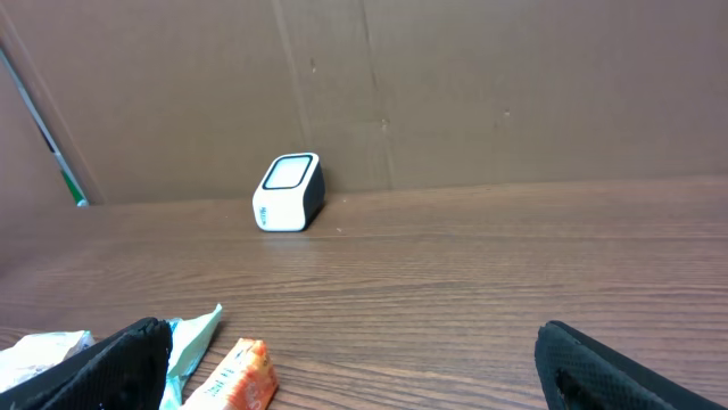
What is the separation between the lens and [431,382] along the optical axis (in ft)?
0.959

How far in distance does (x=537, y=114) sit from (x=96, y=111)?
88.0cm

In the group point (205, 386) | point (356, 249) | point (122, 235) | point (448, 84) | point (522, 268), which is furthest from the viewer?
point (122, 235)

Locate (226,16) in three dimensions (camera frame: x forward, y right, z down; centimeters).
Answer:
(60.9, -22.2, -31.0)

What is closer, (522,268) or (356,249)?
(522,268)

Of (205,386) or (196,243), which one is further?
(196,243)

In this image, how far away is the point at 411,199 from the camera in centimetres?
60.1

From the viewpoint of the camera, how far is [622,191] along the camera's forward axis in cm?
50.0

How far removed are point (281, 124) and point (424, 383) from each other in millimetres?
512

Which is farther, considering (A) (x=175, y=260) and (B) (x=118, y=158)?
(B) (x=118, y=158)

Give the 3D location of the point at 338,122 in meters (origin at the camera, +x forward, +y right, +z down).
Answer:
(0.633, -0.038, -0.139)

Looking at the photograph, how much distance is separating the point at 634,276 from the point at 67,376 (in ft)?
1.413

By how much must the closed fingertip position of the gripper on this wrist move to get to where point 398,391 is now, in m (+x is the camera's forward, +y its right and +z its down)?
(0.196, 0.030, 0.113)

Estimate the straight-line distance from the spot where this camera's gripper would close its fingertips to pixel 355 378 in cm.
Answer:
24.1

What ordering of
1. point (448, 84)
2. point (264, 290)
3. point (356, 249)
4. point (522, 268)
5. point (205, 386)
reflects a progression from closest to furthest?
point (205, 386)
point (522, 268)
point (264, 290)
point (356, 249)
point (448, 84)

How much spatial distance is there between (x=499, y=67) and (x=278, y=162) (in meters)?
0.376

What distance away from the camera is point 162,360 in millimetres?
92

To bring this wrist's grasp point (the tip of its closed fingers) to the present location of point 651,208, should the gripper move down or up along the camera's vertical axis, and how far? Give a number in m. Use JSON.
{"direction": "up", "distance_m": 0.028}

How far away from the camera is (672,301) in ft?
1.045

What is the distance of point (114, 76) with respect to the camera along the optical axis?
2.432 feet

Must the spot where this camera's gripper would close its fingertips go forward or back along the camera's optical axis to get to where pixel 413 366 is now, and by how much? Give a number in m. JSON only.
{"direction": "forward", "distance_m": 0.214}

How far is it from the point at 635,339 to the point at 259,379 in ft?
0.980

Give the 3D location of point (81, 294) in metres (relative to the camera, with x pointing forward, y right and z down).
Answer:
(0.519, -0.397, 0.129)

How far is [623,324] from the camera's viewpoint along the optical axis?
306mm

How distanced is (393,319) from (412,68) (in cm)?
37.5

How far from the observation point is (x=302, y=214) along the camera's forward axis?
21.92 inches

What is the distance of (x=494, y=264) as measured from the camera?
41.1cm
